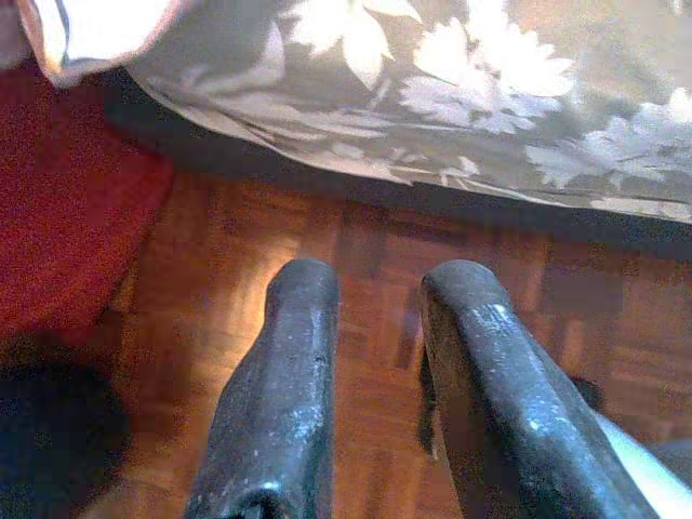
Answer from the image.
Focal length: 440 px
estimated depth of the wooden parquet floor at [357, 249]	67.5 cm
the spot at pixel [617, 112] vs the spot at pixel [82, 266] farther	the spot at pixel [82, 266]
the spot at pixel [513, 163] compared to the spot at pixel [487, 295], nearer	the spot at pixel [487, 295]
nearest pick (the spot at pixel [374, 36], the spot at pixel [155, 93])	the spot at pixel [374, 36]
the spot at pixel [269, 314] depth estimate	7.7 cm
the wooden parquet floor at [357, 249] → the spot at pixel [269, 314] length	59.9 cm
